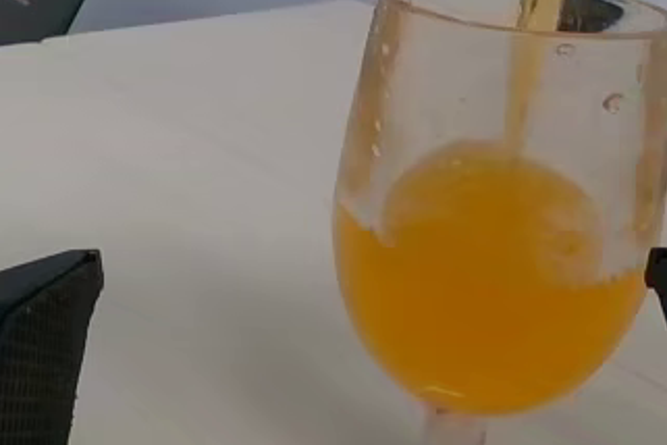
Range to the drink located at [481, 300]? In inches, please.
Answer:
I'd estimate 6.6 in.
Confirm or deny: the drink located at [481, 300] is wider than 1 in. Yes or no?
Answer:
Yes
